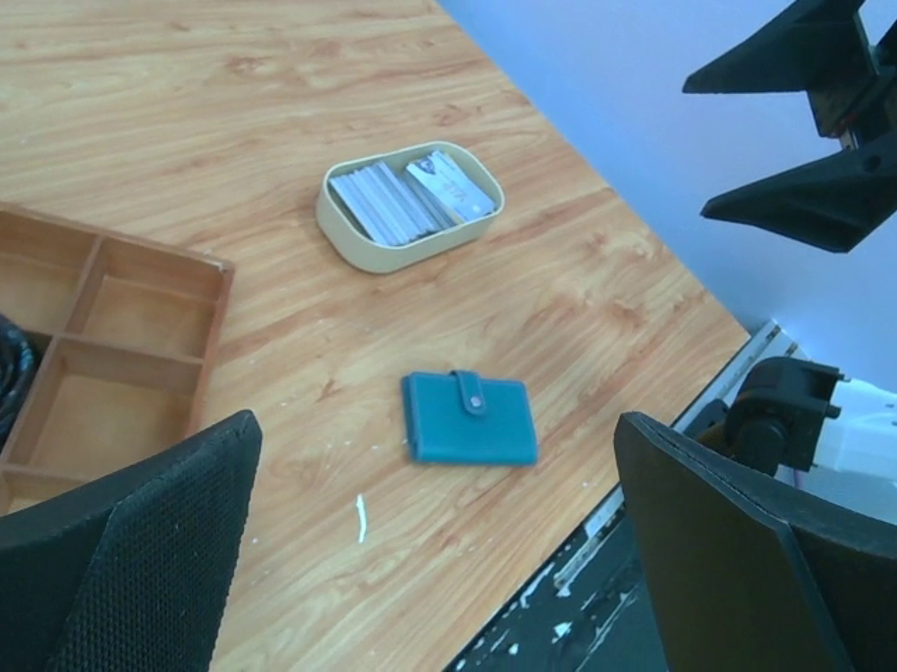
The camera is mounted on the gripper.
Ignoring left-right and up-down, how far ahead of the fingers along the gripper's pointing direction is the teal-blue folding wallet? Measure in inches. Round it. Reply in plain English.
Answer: Roughly 7 in ahead of the tips.
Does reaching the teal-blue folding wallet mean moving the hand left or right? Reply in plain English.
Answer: Right, judging by the image.
